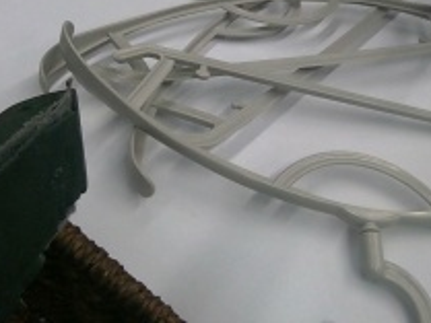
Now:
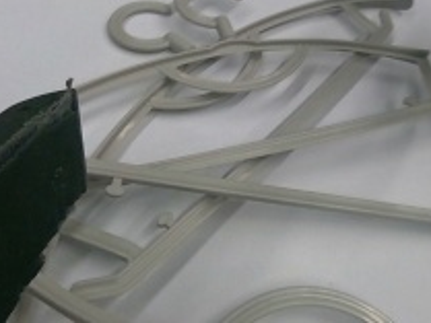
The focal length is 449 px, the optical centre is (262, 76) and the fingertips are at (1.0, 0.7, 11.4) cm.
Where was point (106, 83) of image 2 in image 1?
[178, 11]
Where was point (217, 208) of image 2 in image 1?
[278, 99]
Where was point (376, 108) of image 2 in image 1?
[397, 43]
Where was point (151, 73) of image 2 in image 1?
[215, 7]
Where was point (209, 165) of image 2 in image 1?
[272, 68]
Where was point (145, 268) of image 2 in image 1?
[227, 132]
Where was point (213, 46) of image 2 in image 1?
out of view
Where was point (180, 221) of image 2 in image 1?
[250, 105]
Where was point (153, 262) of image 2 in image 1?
[232, 129]
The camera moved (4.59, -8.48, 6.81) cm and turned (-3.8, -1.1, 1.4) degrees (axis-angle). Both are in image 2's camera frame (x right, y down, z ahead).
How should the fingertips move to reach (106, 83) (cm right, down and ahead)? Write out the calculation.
In image 1: (178, 11)
Lens distortion: small
With the camera's turn undone = (178, 11) rotated by (3.8, 1.1, -1.4) degrees = (184, -17)
Parallax in y = -17 − 83 = -100 px
Pixels from centre = -17 − 76 = -93 px
Depth = (focal length × move down − pixels from centre × move ahead) ÷ parallax = (449 × (-8.48) − (-93) × 6.81) ÷ (-100) = (-3807.52 − (-633.33)) ÷ (-100) = -3174.19 ÷ (-100) = 31.7 cm
Right of the camera = (x − centre x) × depth ÷ focal length = (106 − 262) × 31.7 ÷ 449 = -11.0 cm
Down from the camera = (y − centre y) × depth ÷ focal length = (83 − 76) × 31.7 ÷ 449 = 0.5 cm
From the fingertips = (right, down, depth) − fingertips = (-11.0, 0.5, 31.7) − (1.0, 0.7, 11.4) = (-12.0, -0.2, 20.3) cm
Between the fingers? no
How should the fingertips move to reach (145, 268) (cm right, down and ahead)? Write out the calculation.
In image 1: (227, 132)
Lens distortion: small
With the camera's turn undone = (227, 132) rotated by (3.8, 1.1, -1.4) degrees = (237, 103)
Parallax in y = 103 − 268 = -165 px
Pixels from centre = 103 − 76 = 27 px
Depth = (focal length × move down − pixels from centre × move ahead) ÷ parallax = (449 × (-8.48) − 27 × 6.81) ÷ (-165) = (-3807.52 − 183.87) ÷ (-165) = -3991.39 ÷ (-165) = 24.2 cm
Right of the camera = (x − centre x) × depth ÷ focal length = (145 − 262) × 24.2 ÷ 449 = -6.3 cm
Down from the camera = (y − centre y) × depth ÷ focal length = (268 − 76) × 24.2 ÷ 449 = 10.3 cm
From the fingertips = (right, down, depth) − fingertips = (-6.3, 10.3, 24.2) − (1.0, 0.7, 11.4) = (-7.3, 9.6, 12.8) cm
Between the fingers? no
